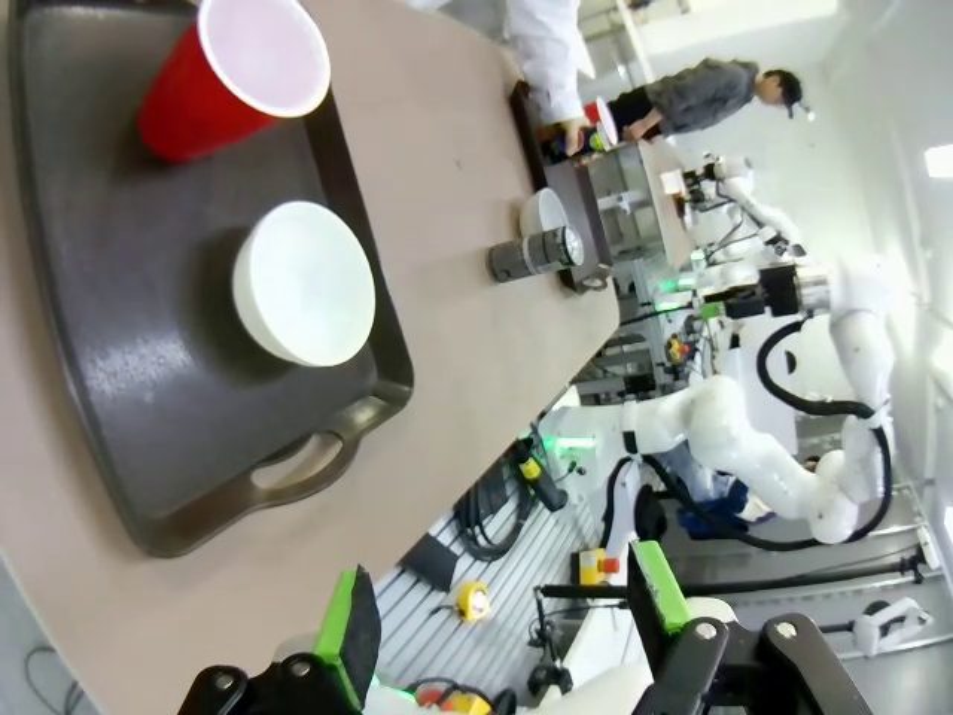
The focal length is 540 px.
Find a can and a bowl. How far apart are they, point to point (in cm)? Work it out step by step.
Can: pixel (547, 252), depth ≈ 63.5 cm
Bowl: pixel (303, 282), depth ≈ 33.5 cm
Gap across the image ≈ 21.4 cm
Depth gap = 63.5 - 33.5 = 30.0 cm
Total distance = √(gap across the image² + depth gap²) = √(21.4² + 30.0²) = 36.9 cm
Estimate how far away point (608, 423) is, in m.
1.09
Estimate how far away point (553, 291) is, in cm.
88.0
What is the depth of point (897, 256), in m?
3.01
